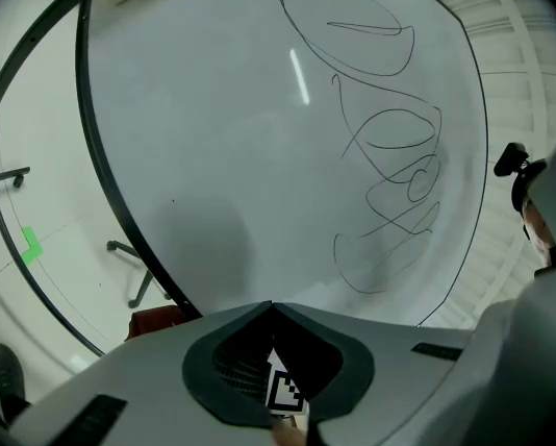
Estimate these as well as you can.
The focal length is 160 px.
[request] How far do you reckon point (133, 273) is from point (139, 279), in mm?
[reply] ~56 millimeters
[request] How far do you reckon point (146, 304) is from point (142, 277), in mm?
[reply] ~193 millimeters
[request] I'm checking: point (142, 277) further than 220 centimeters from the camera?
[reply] no
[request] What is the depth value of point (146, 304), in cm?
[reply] ~81.4 centimeters
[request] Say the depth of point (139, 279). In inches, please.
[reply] ~32.9 inches
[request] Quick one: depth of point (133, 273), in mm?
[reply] ~816 millimeters
